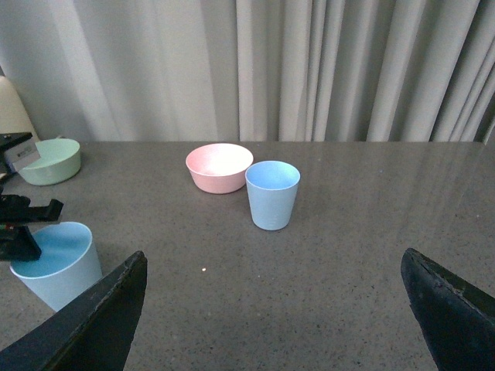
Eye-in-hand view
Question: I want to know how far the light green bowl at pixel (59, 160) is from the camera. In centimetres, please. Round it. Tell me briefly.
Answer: The camera is 63 cm from the light green bowl at pixel (59, 160).

